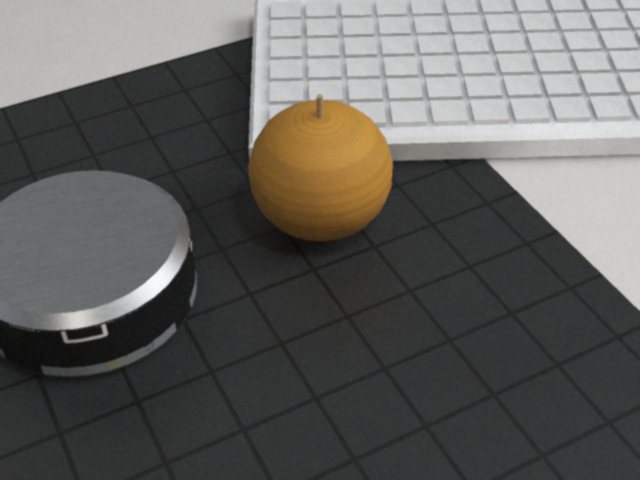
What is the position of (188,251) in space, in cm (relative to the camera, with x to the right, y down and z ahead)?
(-5.0, 0.4, 34.9)

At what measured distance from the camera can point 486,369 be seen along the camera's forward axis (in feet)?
1.128

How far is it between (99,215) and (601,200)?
218 millimetres

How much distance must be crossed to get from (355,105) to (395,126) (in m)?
0.023

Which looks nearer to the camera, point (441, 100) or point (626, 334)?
point (626, 334)

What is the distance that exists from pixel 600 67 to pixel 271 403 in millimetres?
245

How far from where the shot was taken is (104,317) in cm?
32.2

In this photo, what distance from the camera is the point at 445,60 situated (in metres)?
0.461

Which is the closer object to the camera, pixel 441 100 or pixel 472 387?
pixel 472 387

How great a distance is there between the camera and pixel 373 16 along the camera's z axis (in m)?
0.497

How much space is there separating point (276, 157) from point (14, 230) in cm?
10.4

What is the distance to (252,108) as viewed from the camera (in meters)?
0.440

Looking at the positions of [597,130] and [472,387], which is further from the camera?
[597,130]

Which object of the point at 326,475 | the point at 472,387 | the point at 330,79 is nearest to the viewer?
the point at 326,475

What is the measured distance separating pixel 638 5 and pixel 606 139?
11.5 centimetres

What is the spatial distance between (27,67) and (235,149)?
0.136 m

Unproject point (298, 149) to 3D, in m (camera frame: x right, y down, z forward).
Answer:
(-0.008, -0.035, 0.357)

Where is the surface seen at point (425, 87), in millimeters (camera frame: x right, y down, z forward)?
(51, -74, 449)

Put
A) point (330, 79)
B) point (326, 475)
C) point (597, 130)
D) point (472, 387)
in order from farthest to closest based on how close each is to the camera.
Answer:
point (330, 79) > point (597, 130) > point (472, 387) > point (326, 475)

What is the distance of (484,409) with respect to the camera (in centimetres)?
33.1

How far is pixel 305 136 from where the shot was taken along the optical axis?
359mm

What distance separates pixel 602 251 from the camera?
0.388 meters

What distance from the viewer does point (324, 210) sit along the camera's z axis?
36.0cm
